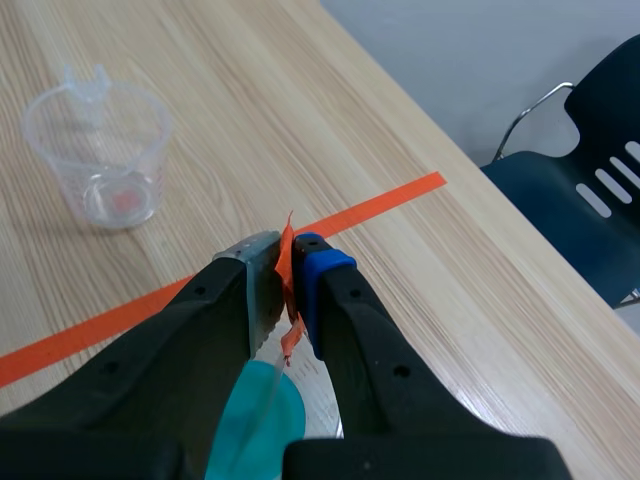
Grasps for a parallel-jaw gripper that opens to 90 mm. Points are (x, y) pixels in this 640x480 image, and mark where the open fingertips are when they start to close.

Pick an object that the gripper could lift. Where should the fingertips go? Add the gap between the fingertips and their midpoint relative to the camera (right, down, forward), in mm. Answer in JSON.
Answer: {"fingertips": [[11, 144], [78, 138]], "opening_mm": 43, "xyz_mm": [-208, -72, 287]}

